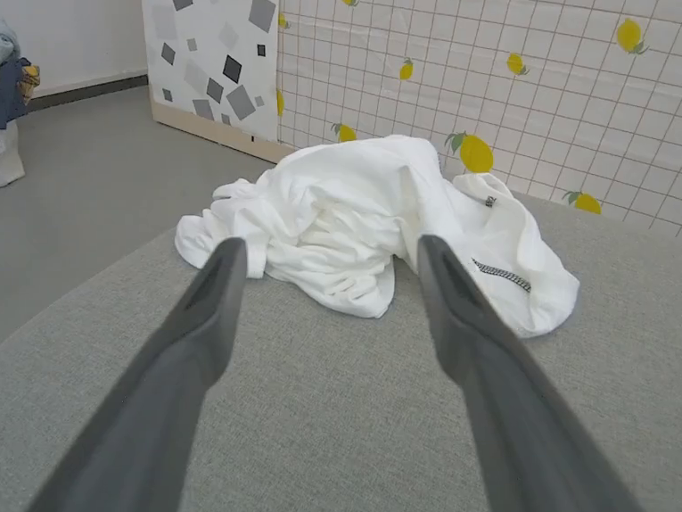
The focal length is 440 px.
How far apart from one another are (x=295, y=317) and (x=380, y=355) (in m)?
0.066

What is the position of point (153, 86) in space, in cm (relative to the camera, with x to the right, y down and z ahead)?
(-62.3, -56.4, 137.3)

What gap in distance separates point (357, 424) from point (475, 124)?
2.868 ft

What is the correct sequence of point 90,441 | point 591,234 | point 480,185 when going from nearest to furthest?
point 90,441 → point 480,185 → point 591,234

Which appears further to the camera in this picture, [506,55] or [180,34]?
[180,34]

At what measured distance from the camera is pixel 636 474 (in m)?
0.241

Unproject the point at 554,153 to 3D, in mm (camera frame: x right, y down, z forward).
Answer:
(453, -218, 932)

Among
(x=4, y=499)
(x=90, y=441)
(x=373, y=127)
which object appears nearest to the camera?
(x=90, y=441)

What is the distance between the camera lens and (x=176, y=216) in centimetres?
103.9

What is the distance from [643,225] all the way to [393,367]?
87.2cm

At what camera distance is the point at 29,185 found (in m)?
1.091

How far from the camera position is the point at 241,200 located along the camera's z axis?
34.1 centimetres

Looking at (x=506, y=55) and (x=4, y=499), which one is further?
(x=506, y=55)

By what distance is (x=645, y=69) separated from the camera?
0.788m

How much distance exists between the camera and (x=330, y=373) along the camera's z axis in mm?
279

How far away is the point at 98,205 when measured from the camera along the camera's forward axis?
1045 mm

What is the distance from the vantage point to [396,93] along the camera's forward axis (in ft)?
3.368

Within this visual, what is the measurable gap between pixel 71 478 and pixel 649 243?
0.505 m

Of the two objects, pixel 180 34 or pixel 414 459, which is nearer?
pixel 414 459

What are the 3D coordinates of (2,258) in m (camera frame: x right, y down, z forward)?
(-0.705, 0.007, 0.859)

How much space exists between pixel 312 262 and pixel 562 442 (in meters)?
0.264

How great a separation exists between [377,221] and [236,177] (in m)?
0.985

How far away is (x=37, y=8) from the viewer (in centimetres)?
130.9
